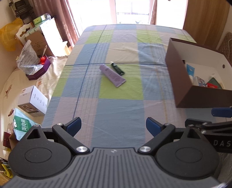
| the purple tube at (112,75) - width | 1.5 inches |
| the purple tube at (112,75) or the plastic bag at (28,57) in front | the purple tube |
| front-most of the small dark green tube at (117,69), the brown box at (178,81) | the brown box |
